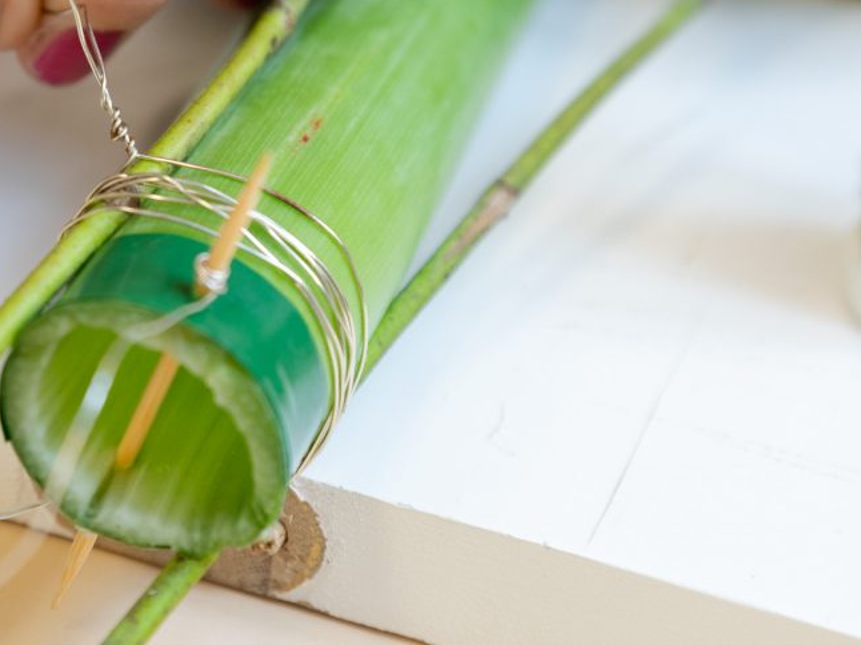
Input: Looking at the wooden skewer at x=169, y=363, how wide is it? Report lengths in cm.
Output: 0.2 centimeters.
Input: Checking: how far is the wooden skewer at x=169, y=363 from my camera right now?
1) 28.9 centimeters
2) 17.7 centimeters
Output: 1)
